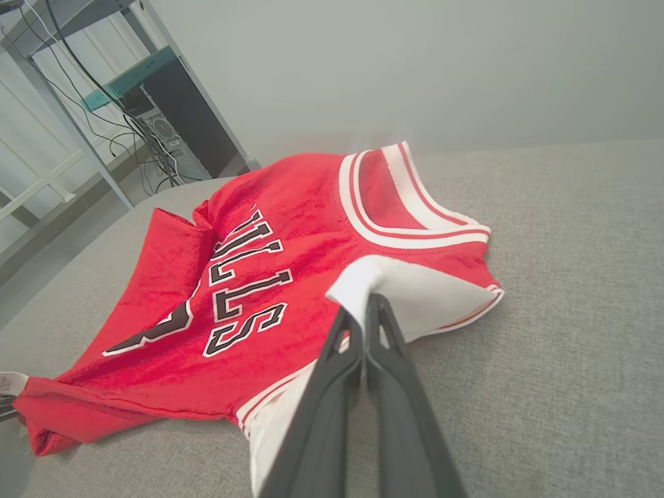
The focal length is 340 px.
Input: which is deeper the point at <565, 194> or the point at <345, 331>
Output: The point at <565, 194>
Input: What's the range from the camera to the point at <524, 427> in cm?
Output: Approx. 14.8 cm
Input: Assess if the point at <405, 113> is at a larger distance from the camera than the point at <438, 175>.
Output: Yes
